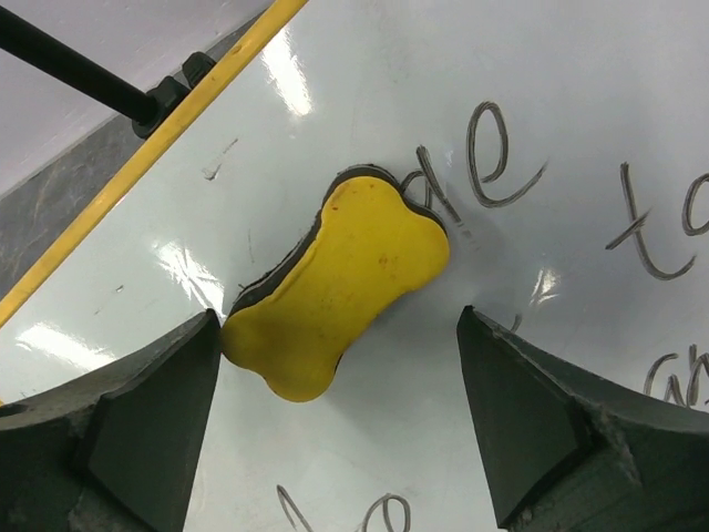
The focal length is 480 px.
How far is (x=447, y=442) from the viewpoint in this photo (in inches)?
6.09

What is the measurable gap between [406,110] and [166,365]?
0.088 m

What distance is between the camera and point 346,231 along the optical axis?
0.127 meters

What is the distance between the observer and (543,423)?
8.8 cm

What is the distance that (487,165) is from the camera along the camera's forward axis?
0.133m

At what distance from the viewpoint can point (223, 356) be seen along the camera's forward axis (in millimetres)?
155

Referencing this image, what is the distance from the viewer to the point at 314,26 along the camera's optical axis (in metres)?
0.126

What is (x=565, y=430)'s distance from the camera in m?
0.079

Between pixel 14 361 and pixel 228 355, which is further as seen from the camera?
pixel 14 361

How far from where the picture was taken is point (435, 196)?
5.36 inches

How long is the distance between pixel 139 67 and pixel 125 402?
0.467 metres

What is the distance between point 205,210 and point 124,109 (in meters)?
0.049

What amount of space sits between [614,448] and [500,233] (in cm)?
8.2

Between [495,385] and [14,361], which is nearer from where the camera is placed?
[495,385]

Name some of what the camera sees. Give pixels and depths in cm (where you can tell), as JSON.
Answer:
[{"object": "yellow bone-shaped eraser", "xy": [343, 282], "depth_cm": 13.1}, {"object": "whiteboard", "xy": [563, 111]}]

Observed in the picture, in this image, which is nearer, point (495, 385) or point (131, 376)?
point (131, 376)

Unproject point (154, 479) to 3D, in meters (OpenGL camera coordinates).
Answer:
(-0.041, -0.043, -0.096)

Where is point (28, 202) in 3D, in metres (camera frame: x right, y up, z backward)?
(-0.379, 0.074, -0.544)
